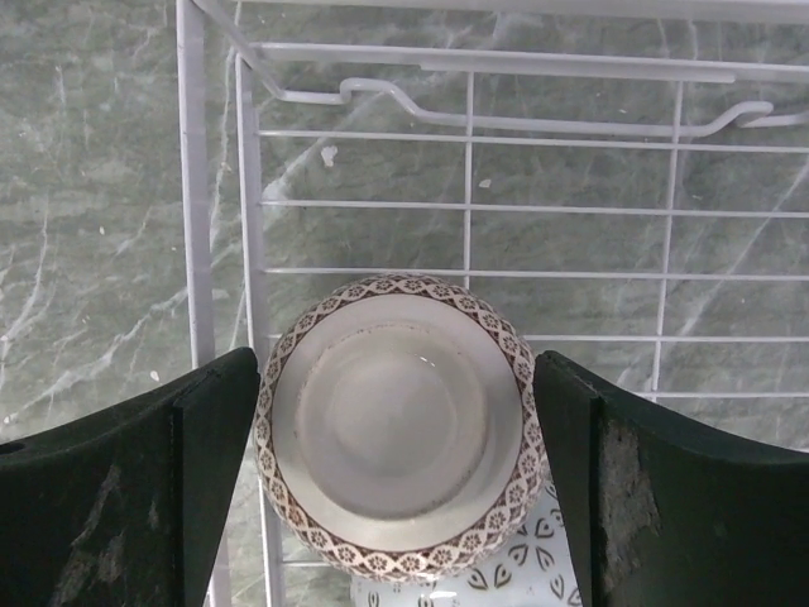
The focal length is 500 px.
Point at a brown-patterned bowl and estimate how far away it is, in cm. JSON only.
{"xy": [402, 462], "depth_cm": 13.5}
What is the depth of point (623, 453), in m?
0.090
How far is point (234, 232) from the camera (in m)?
0.240
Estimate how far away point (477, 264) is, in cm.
24.9
